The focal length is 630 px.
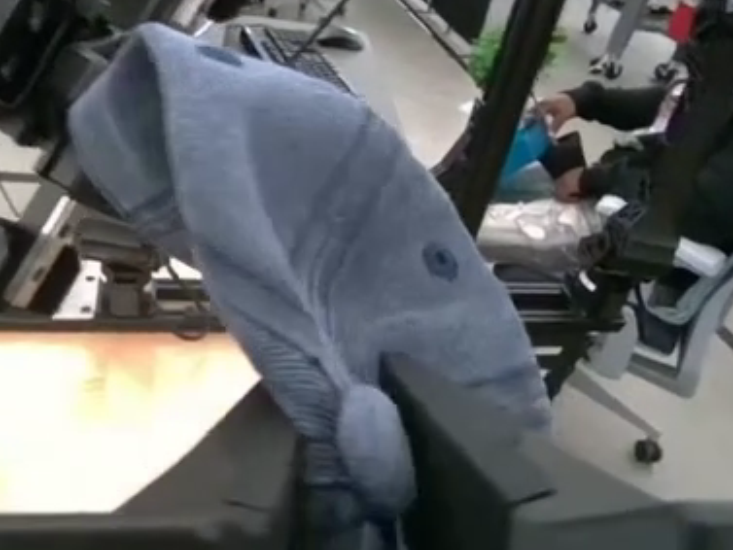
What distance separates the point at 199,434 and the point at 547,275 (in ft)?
1.818

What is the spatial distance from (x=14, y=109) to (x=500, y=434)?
202 mm

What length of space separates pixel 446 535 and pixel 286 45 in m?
1.277

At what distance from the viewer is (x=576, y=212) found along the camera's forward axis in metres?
1.473

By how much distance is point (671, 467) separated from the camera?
1874mm

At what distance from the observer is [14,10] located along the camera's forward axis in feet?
0.571

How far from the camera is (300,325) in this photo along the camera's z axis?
8.6cm

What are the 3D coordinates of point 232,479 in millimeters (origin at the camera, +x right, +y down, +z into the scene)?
(-14, 21, 63)

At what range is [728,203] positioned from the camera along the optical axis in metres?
1.319

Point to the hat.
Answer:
(292, 199)

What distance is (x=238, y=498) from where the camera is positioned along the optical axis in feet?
0.194

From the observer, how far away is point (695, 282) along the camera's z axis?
56.82 inches

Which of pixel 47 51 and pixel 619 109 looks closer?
pixel 47 51

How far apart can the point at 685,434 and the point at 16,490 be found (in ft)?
6.390

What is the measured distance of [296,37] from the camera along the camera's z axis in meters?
1.291

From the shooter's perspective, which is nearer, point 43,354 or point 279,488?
point 279,488

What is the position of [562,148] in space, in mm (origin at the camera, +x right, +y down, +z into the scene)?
(464, -305, 1588)
